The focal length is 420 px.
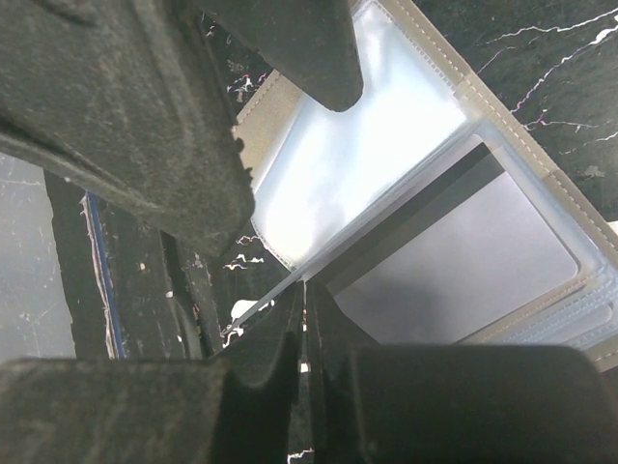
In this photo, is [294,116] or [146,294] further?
[146,294]

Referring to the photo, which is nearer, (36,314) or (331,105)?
(331,105)

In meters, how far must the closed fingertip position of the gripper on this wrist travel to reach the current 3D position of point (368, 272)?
0.02

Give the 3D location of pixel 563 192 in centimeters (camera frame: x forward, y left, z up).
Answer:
(13.4, -8.2, 1.3)

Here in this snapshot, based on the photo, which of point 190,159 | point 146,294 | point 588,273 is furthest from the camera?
point 146,294

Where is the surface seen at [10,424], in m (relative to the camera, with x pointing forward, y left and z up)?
(0.030, 0.022, -0.014)

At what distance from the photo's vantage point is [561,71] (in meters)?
0.13

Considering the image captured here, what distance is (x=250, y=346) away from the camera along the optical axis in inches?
3.42

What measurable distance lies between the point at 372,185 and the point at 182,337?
0.16m

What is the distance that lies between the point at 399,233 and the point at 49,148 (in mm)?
107

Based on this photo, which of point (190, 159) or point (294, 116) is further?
point (294, 116)

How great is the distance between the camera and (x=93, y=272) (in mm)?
292

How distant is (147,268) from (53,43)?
0.23 meters

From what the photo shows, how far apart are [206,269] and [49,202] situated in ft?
0.56

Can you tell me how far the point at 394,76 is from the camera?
14.7cm

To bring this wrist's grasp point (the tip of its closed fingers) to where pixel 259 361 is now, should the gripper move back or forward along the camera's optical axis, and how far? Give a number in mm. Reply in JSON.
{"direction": "back", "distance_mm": 72}

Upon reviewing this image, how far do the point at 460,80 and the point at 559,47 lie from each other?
3.2cm

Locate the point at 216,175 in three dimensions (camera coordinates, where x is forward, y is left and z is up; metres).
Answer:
(0.059, 0.013, 0.008)

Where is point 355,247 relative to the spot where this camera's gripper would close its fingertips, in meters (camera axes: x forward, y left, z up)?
(0.002, -0.018, 0.015)

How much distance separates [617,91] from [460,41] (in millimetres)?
53

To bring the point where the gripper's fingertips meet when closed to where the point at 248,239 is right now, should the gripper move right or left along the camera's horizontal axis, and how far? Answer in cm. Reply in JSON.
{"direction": "left", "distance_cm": 2.9}

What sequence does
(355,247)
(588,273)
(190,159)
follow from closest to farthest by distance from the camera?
1. (190,159)
2. (588,273)
3. (355,247)

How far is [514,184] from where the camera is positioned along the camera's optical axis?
0.12 meters

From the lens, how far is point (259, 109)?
19.3cm

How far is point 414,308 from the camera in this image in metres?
0.14

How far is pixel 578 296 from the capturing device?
0.360ft

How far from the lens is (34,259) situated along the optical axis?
338 mm
